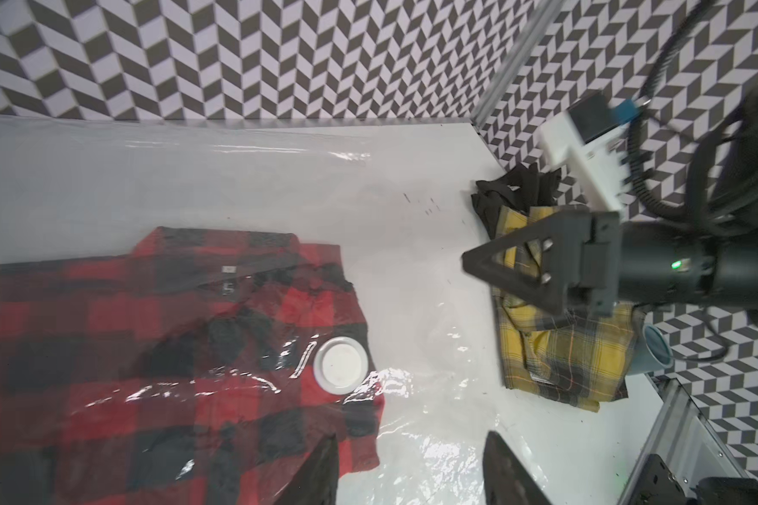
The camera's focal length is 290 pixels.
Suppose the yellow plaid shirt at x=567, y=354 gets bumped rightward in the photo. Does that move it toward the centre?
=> no
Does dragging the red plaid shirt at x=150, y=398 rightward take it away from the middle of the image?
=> no
